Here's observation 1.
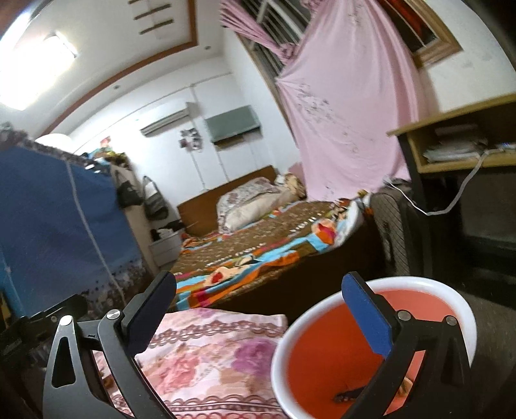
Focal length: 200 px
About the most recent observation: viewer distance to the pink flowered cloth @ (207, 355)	22.2 cm
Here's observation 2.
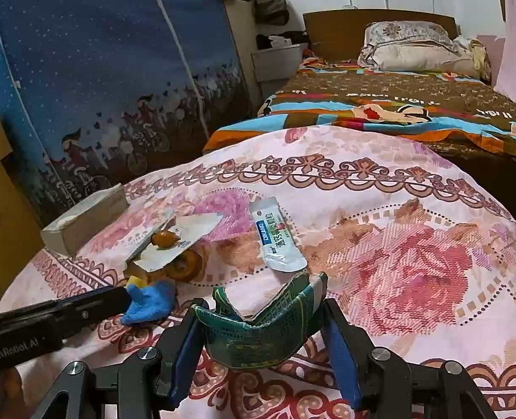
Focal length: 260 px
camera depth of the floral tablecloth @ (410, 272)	13.0 cm
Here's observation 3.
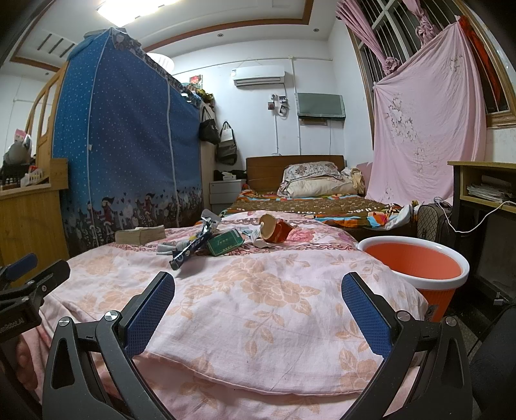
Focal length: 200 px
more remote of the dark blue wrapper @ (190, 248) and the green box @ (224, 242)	The green box
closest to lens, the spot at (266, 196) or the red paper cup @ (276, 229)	The red paper cup @ (276, 229)
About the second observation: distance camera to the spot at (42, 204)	70.5 cm
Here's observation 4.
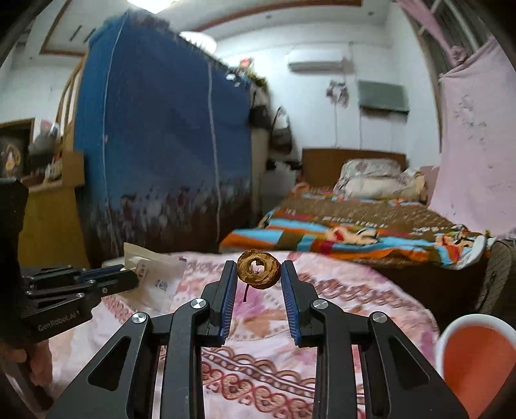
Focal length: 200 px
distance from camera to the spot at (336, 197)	186.3 cm
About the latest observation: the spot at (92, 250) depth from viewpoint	71.9 cm
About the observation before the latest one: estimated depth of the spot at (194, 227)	53.5 cm
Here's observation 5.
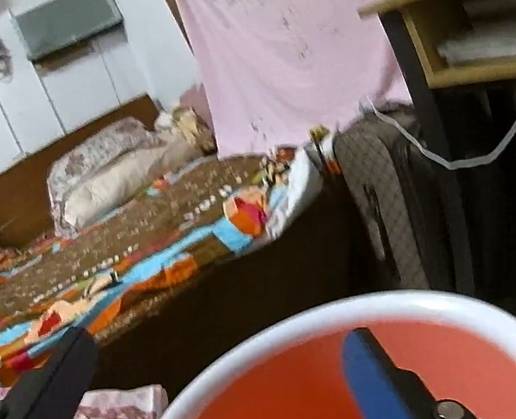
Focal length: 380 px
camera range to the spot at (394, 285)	83.8 cm
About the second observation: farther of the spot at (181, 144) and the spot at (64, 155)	The spot at (181, 144)
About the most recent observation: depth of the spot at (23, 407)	6.6 cm
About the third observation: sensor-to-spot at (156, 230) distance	47.9 cm
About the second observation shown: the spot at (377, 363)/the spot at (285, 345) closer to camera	The spot at (377, 363)
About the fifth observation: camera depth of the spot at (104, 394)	30.3 cm
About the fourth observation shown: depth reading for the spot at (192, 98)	102.8 cm
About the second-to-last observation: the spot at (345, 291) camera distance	24.7 cm
